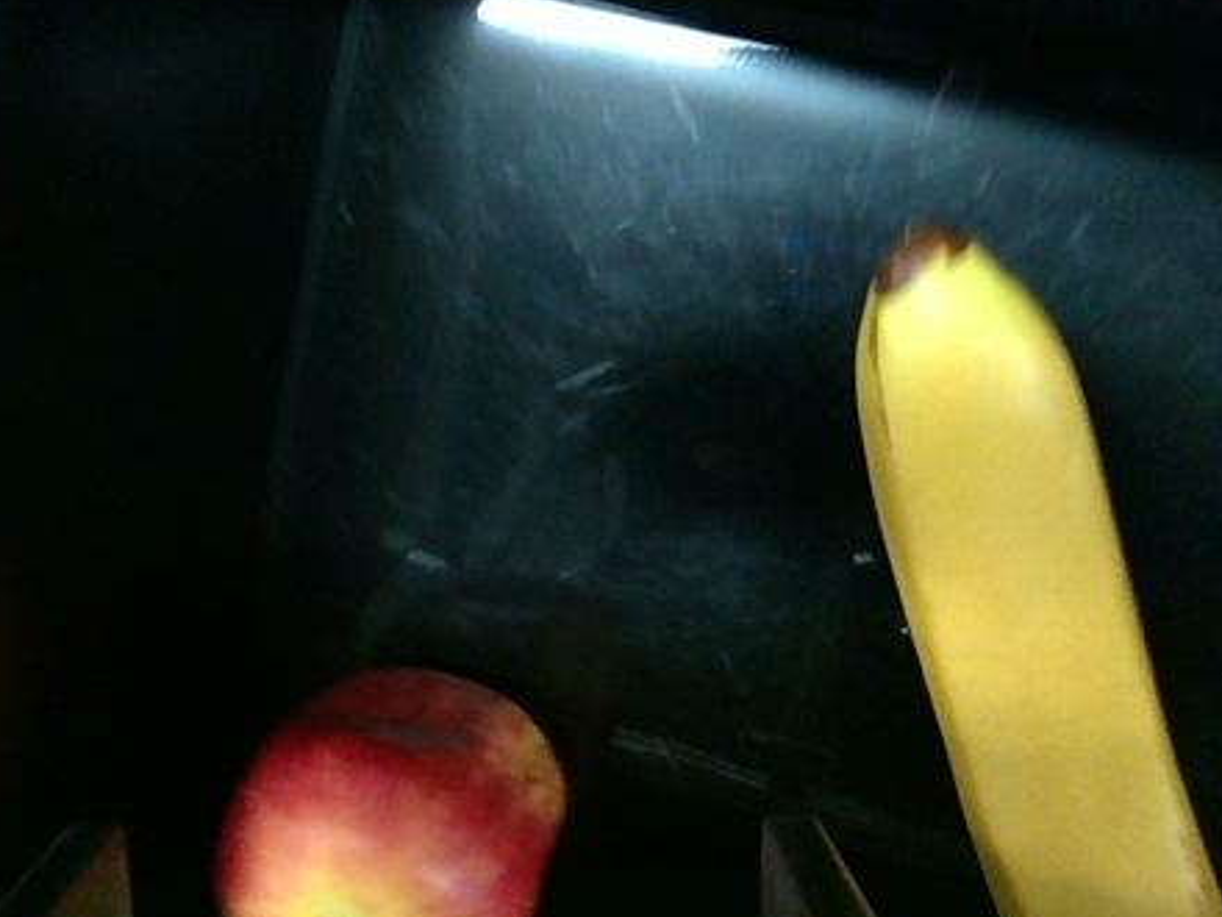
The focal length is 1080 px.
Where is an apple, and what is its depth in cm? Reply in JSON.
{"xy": [392, 851], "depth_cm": 20.4}
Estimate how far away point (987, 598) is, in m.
0.19
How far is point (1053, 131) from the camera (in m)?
0.20
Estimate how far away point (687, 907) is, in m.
0.26
